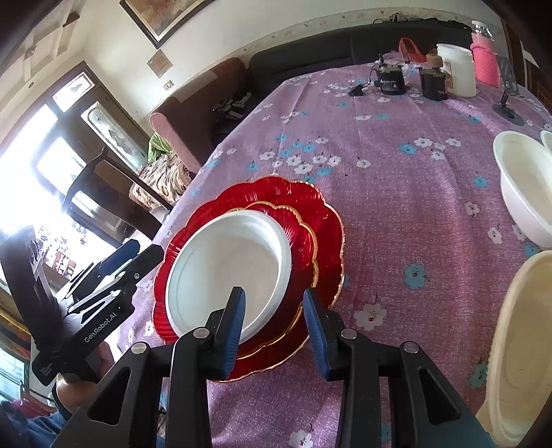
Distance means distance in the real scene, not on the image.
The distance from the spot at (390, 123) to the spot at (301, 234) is 24.5 cm.
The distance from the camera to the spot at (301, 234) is 18.6 cm.
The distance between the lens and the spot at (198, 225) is 24.8 cm.
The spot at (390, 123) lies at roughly 25.6 cm from the camera.
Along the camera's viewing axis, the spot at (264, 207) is 22.5 cm out.
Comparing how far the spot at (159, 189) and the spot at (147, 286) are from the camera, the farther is the spot at (159, 189).
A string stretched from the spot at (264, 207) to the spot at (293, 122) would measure 25.2 cm.
